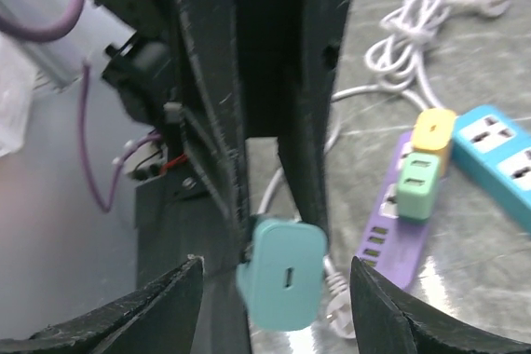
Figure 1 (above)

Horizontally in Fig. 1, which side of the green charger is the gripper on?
left
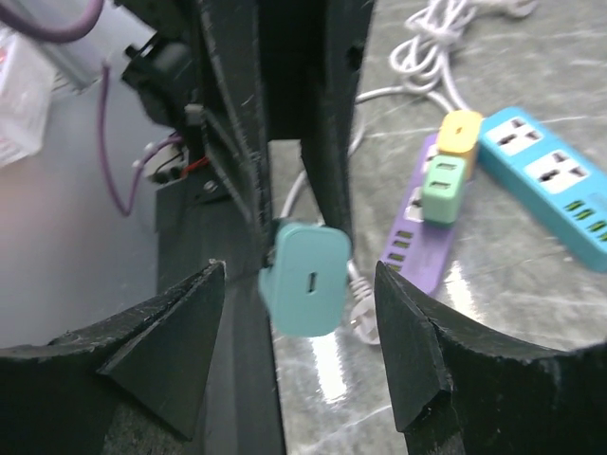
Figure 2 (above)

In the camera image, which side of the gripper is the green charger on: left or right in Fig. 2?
right
